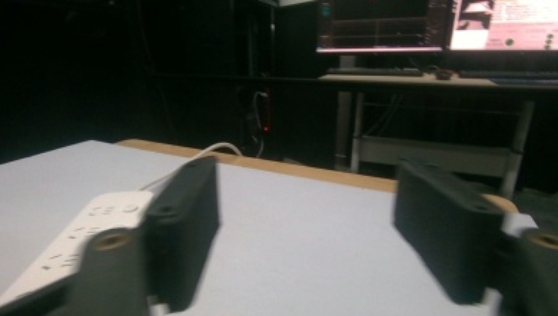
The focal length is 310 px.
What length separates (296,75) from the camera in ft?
7.316

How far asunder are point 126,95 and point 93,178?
3.510ft

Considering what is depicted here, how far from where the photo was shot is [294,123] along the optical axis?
90.75 inches

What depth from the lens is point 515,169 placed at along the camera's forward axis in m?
1.567

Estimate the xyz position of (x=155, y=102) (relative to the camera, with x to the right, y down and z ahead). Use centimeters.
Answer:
(-61.6, -27.8, 153.0)

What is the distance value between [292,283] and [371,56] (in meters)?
1.695

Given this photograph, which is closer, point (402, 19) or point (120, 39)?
point (120, 39)

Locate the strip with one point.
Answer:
(77, 236)

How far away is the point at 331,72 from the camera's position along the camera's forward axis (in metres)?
1.570

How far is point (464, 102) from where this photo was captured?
1.887m

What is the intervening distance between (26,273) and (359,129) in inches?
68.69

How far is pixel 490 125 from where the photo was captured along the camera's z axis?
1.871 metres

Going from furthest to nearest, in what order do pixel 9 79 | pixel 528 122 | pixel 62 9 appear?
pixel 528 122
pixel 62 9
pixel 9 79

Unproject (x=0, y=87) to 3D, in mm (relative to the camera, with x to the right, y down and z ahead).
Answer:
(-915, -231, 995)

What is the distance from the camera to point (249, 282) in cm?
27.4

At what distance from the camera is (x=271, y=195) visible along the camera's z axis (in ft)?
1.434

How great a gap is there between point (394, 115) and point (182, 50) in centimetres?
137.8

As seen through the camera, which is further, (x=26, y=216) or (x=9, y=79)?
(x=9, y=79)
